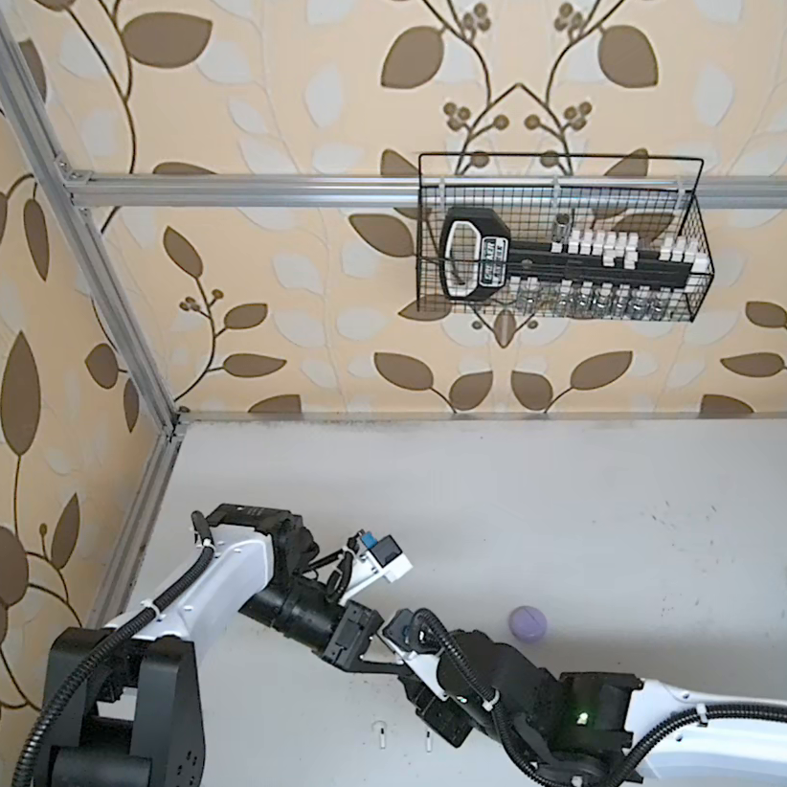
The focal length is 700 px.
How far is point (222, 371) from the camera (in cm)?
119.5
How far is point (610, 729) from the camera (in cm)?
55.1
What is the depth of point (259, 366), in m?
1.182
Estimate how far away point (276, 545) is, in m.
0.659
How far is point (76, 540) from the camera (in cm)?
100.5
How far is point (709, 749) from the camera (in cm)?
50.6
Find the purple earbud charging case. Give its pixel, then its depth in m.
(527, 623), 0.967 m
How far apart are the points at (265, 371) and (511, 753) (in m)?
0.838
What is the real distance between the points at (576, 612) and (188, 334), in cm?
74.8
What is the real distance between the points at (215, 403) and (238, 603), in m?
0.737
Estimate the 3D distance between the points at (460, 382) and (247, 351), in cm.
35.7
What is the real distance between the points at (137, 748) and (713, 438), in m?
1.019
